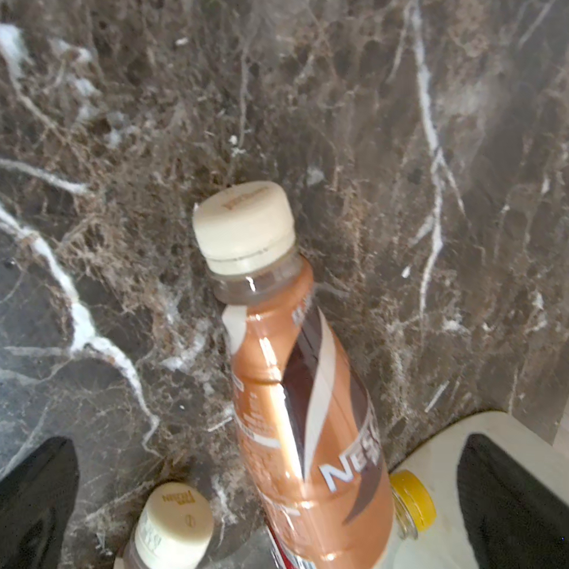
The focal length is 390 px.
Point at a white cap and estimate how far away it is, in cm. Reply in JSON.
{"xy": [242, 220], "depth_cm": 11.6}
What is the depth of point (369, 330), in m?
0.21
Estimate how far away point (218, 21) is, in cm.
11.9
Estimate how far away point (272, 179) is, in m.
0.15
